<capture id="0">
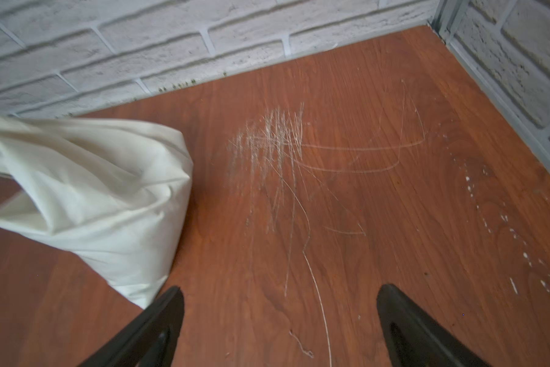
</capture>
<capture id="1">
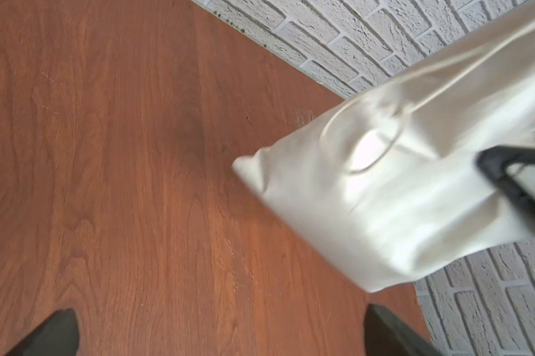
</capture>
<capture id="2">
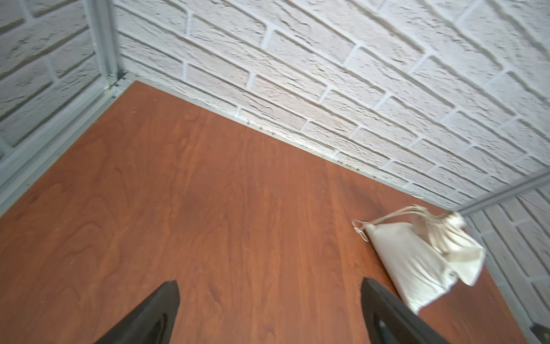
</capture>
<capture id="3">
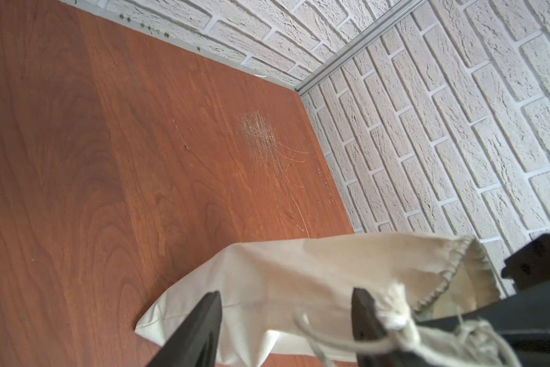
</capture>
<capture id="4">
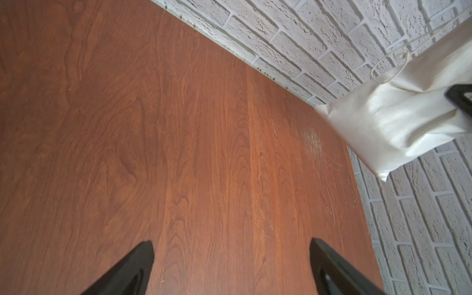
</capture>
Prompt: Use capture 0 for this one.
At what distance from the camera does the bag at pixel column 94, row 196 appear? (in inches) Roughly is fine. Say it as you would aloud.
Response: seven inches

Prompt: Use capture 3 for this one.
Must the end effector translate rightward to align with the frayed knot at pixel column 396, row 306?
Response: yes

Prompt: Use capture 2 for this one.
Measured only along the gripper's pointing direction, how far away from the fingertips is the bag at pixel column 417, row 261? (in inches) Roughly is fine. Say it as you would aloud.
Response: eight inches

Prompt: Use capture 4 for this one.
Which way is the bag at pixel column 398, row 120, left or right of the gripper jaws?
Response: right

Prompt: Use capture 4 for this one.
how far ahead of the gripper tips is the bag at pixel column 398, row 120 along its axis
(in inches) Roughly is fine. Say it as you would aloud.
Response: eight inches

